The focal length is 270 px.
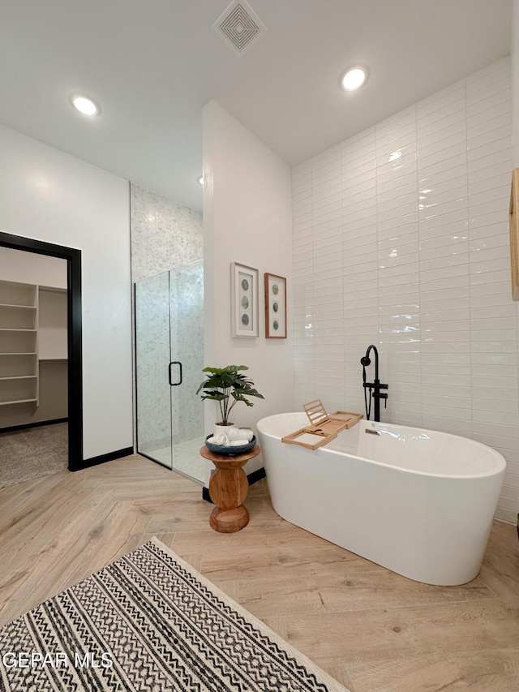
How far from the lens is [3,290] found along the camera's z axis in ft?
13.2

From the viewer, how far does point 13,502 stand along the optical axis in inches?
84.0

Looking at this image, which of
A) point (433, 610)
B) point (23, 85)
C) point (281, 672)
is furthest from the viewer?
point (23, 85)

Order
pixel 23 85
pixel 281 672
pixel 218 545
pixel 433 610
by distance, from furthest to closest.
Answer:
pixel 23 85 → pixel 218 545 → pixel 433 610 → pixel 281 672

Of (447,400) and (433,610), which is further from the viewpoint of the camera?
(447,400)

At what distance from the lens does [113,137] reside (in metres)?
2.52

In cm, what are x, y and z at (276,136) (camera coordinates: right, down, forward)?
(16, -196, 257)

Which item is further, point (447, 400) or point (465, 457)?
point (447, 400)

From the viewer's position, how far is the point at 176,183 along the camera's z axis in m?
3.24

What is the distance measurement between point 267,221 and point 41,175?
6.97ft

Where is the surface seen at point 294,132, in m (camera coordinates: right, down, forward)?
(0.32, -1.96, 2.52)

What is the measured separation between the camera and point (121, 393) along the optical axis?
307cm

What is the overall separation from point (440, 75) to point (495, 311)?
174 cm

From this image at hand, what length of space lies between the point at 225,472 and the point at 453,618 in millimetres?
1278

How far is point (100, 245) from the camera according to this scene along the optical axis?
115 inches

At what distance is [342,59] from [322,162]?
2.92 ft

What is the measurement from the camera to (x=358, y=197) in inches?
98.7

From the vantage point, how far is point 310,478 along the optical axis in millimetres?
1694

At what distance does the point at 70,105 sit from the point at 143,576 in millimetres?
3332

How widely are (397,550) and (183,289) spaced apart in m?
2.77

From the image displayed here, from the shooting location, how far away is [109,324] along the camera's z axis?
9.81 ft

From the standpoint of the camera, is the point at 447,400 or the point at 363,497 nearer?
the point at 363,497

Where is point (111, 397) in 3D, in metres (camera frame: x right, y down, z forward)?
(-1.61, 0.56, 2.97)
